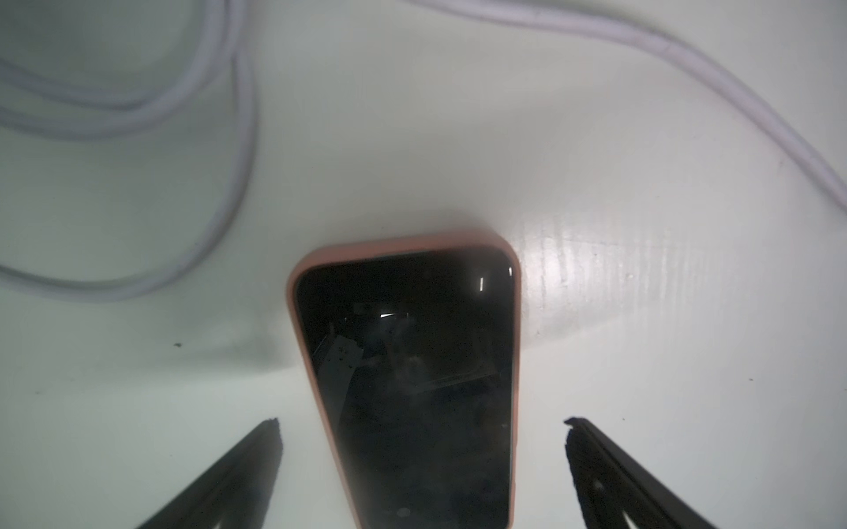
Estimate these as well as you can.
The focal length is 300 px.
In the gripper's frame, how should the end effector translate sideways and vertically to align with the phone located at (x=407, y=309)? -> left by 0.2 in; up by 1.3 in
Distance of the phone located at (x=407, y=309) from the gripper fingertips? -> approximately 1.4 in
